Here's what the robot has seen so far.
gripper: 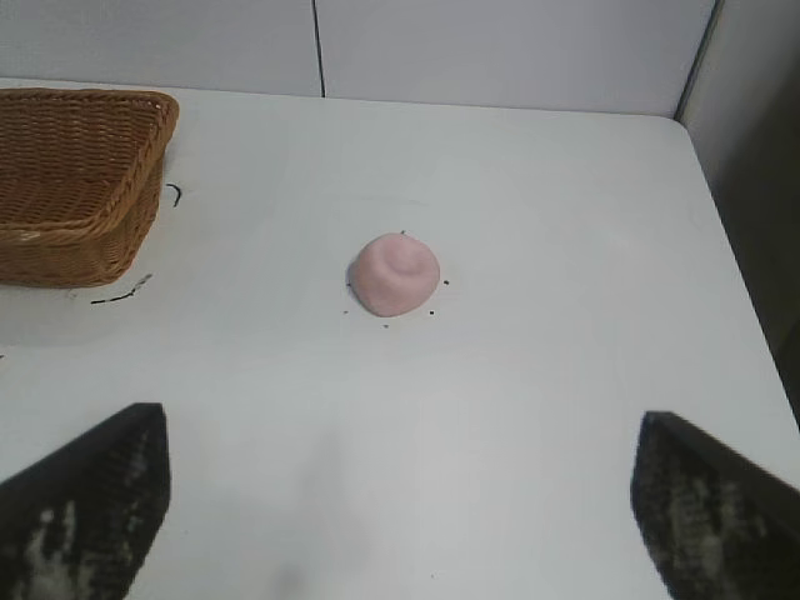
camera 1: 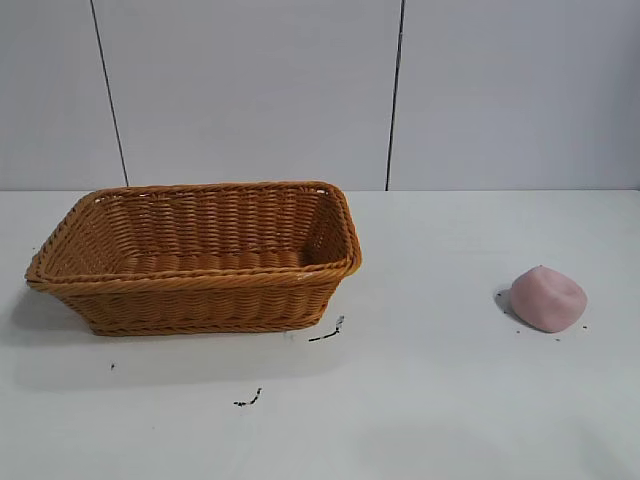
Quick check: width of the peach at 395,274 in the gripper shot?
6.6 cm

